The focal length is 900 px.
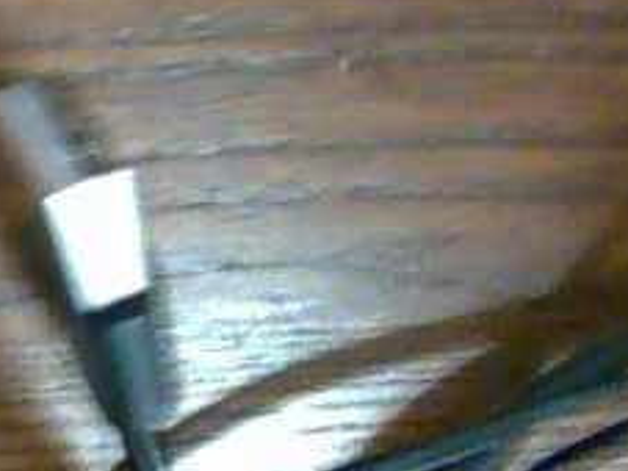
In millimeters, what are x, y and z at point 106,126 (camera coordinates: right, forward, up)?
(-18, 76, 9)

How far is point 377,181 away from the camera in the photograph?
9.2 centimetres

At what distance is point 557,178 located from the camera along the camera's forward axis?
0.10 metres

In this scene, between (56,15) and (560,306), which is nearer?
(56,15)

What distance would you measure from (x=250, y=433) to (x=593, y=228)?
1.73 inches

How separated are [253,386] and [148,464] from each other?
0.54 inches

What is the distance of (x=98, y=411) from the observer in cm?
8.8

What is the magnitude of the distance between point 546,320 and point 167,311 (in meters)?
0.05

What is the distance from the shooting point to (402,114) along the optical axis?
9.0cm

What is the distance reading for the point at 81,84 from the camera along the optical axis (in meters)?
0.07

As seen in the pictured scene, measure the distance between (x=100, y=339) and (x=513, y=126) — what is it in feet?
0.15

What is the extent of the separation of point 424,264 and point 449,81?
0.064ft

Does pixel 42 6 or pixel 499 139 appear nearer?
pixel 42 6

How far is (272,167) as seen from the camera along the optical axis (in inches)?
3.37

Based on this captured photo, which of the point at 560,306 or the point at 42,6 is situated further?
the point at 560,306

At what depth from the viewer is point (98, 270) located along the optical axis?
81 mm

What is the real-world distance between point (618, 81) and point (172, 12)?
1.92 inches

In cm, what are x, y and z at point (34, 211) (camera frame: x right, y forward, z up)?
(-2.4, 7.6, 0.2)

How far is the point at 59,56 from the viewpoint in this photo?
0.07 meters

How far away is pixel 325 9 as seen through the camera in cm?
8.2

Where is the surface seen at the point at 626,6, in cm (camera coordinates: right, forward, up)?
(2.9, 9.7, 2.2)
